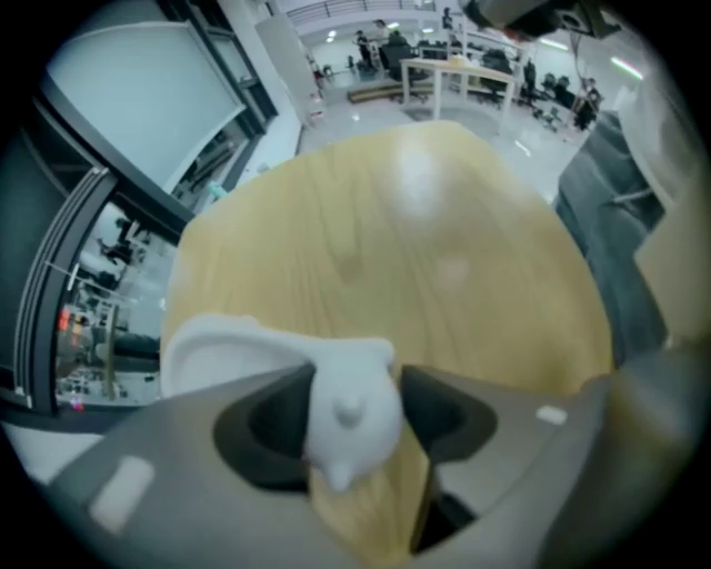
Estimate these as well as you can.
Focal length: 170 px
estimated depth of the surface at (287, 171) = 8.9 inches
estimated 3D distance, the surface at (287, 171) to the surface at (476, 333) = 12.5 inches
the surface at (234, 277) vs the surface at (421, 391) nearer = the surface at (421, 391)
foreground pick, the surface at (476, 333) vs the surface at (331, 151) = the surface at (476, 333)
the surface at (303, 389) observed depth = 2.9 inches
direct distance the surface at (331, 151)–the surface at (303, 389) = 11.8 inches
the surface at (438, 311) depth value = 4.7 inches
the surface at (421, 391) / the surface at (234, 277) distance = 8.3 inches
